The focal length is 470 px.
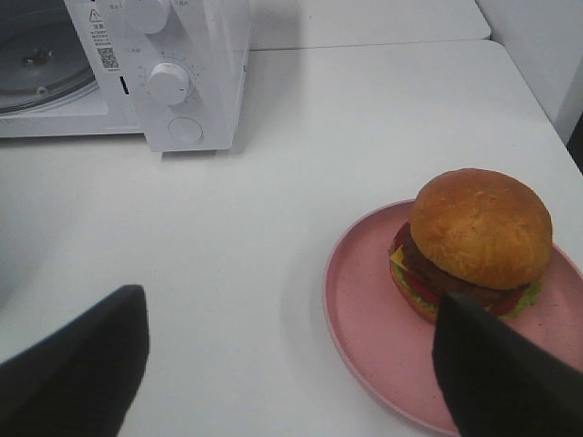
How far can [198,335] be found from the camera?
1.257 feet

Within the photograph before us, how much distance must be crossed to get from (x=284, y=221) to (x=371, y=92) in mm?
239

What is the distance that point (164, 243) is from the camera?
45.1 cm

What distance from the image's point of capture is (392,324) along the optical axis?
36.7 cm

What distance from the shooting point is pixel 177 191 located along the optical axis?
50.2cm

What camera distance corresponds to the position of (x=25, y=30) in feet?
2.13

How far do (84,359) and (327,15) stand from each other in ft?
2.45

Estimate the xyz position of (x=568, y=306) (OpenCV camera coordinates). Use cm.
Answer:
(21.0, 6.7, 36.2)

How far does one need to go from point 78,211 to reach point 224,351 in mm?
232

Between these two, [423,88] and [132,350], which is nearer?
[132,350]

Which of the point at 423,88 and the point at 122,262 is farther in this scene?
the point at 423,88

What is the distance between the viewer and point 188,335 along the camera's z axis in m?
0.39

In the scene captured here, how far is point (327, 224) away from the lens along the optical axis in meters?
0.45

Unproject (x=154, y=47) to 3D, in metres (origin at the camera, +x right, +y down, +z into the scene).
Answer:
(-0.125, -0.157, 0.429)

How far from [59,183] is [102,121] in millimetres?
85

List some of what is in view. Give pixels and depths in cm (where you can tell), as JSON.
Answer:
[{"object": "burger", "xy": [478, 236]}, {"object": "pink plate", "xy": [370, 320], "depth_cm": 37.1}]

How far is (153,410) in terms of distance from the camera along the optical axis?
13.68 inches

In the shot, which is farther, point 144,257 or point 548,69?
point 548,69
